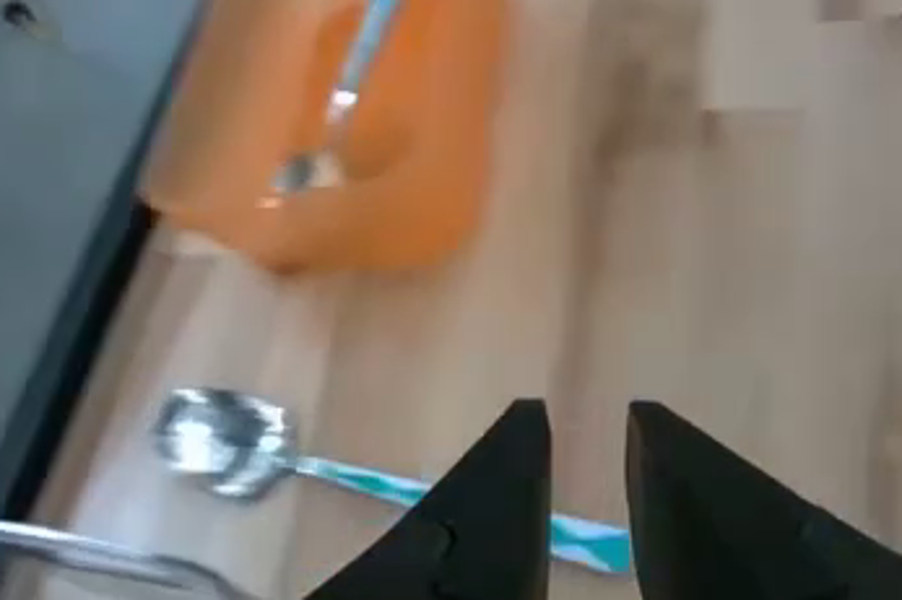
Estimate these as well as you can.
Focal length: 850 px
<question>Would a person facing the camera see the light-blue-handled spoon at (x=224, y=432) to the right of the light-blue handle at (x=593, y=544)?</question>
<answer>yes</answer>
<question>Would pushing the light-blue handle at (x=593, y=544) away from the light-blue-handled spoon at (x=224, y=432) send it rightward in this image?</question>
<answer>yes</answer>
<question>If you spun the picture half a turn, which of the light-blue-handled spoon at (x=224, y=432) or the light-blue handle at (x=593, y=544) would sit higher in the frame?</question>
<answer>the light-blue handle</answer>
